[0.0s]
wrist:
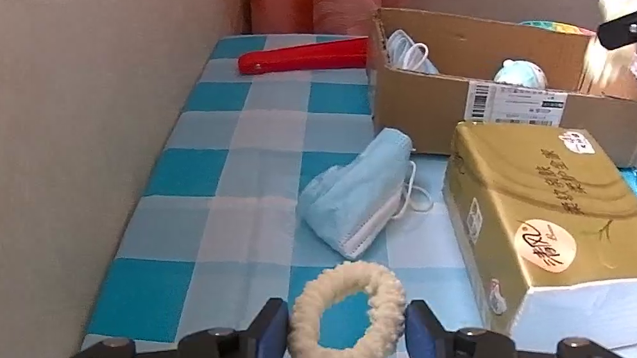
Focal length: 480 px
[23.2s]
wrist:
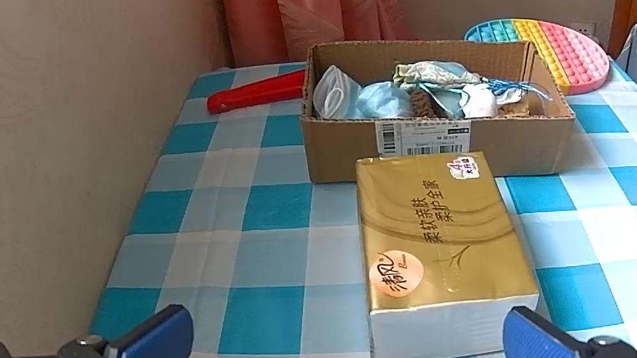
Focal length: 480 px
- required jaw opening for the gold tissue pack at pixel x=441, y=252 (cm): 9.5
